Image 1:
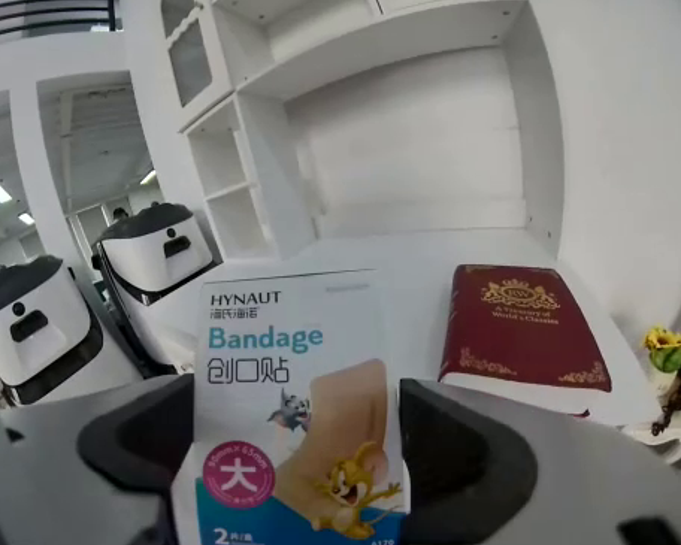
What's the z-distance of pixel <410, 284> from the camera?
421 millimetres.
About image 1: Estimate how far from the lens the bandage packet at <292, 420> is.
68 millimetres.
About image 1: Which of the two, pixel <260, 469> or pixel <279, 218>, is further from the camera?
Pixel <279, 218>.
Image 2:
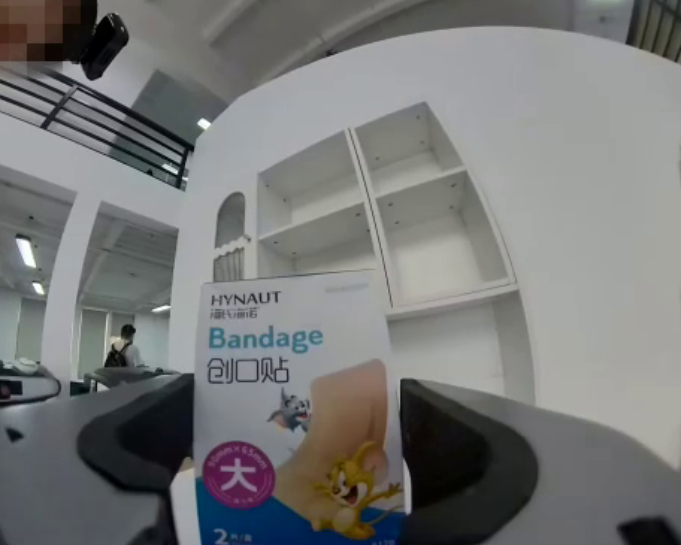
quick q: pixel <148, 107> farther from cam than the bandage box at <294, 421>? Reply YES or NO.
YES.
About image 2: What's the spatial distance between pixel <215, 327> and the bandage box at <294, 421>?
46 millimetres.
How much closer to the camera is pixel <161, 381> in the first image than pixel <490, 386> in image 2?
556 millimetres.
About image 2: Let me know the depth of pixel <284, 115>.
1350 millimetres.
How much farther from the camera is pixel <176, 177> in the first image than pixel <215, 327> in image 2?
1106 millimetres.
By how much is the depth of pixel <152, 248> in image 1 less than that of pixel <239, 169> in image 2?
607 millimetres.
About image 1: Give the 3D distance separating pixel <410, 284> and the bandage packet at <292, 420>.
382 millimetres.
